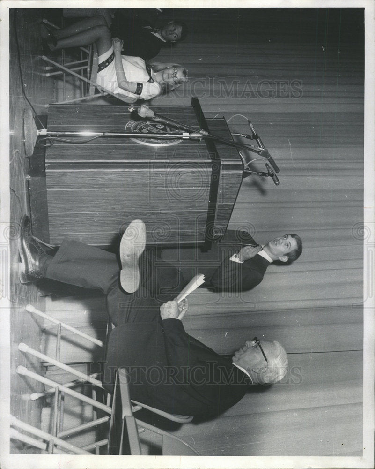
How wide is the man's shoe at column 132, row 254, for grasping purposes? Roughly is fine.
0.1 meters.
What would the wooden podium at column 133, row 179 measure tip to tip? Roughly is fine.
1.0 meters.
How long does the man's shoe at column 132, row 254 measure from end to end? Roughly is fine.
0.3 meters.
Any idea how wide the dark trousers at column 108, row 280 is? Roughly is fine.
0.4 meters.
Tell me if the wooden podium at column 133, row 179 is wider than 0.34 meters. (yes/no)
Yes.
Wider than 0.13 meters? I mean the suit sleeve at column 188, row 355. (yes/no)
Yes.
